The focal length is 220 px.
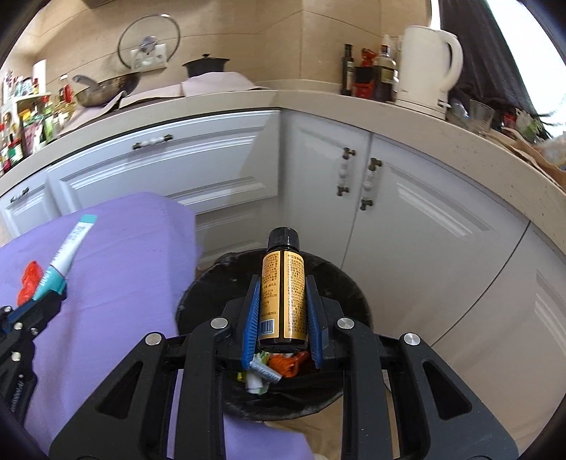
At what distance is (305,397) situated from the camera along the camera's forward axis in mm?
205

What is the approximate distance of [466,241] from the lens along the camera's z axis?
0.261 metres

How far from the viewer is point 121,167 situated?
0.475 m

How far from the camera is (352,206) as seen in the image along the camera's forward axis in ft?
1.655

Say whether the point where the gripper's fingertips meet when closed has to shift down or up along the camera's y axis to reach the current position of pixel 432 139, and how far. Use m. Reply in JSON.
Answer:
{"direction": "up", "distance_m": 0.169}

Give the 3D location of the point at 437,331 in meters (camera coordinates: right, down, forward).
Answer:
(0.320, 0.214, 0.334)

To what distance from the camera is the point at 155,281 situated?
208 millimetres

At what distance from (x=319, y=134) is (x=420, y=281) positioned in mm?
430

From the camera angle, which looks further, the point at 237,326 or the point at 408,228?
the point at 408,228

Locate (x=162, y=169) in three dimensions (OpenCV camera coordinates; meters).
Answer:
(-0.351, -0.171, 0.545)

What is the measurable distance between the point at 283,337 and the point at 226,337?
27mm

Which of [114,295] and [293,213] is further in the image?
[293,213]

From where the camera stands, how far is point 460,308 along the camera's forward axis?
0.921ft

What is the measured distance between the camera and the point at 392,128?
31.1cm

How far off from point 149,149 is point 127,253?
0.395 m

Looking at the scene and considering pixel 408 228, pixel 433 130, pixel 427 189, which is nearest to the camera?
pixel 433 130

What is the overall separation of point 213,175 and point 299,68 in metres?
0.517

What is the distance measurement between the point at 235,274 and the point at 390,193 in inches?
13.00

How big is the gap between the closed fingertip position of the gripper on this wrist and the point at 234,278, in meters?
0.255

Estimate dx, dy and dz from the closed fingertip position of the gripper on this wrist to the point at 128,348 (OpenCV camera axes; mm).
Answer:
(-143, 73, 10)

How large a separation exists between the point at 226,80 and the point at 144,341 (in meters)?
0.856

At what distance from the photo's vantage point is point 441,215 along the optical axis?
298mm

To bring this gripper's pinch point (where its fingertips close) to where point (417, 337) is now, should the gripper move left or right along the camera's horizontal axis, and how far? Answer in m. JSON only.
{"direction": "right", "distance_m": 0.050}

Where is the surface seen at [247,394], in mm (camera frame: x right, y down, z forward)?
(-61, 283, 290)

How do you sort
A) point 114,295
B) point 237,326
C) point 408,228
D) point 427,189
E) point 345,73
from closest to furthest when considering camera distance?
point 237,326, point 114,295, point 427,189, point 408,228, point 345,73

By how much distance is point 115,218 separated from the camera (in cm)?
30.4

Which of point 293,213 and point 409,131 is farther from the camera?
point 293,213
